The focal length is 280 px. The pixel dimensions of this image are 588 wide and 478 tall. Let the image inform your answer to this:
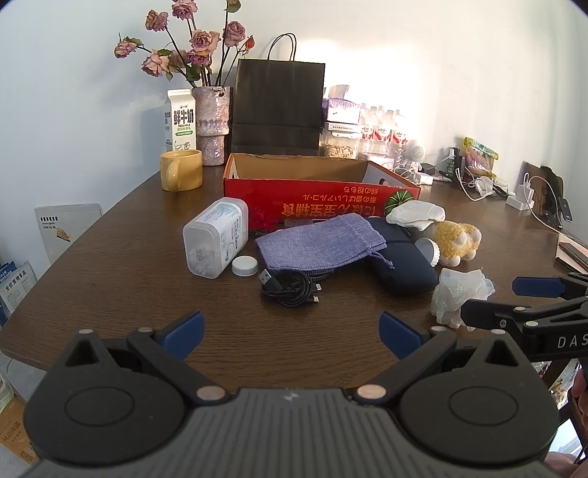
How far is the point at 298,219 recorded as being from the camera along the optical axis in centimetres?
42.3

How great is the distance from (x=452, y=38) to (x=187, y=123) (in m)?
1.007

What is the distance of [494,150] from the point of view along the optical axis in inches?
35.83

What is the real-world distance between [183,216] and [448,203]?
631mm

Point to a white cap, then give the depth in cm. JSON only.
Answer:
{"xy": [244, 266], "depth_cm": 29.7}

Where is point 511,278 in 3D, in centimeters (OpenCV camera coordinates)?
(34.4, 5.1, 32.6)

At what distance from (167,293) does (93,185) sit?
91.0 centimetres

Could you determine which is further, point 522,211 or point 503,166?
point 503,166

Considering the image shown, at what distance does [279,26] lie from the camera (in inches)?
26.21

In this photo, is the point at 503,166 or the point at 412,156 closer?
the point at 412,156

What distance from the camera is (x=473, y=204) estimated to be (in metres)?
0.669

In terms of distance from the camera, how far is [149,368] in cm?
7.0

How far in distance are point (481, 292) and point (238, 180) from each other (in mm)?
332

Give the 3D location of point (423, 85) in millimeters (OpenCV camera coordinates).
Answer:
(473, -578, 783)

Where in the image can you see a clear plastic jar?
[215,235]

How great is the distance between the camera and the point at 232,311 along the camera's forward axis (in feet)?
0.809

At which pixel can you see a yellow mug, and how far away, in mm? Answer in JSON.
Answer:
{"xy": [181, 170], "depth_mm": 518}

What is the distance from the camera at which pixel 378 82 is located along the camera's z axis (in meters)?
0.776

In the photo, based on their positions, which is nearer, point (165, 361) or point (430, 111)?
point (165, 361)

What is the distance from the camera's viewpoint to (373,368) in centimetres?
19.8

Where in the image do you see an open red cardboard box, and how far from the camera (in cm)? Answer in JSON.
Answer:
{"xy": [312, 193], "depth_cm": 40.3}

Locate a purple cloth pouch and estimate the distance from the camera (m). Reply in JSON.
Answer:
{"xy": [320, 245], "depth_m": 0.326}

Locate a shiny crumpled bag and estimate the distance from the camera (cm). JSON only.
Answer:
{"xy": [461, 294], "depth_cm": 21.0}
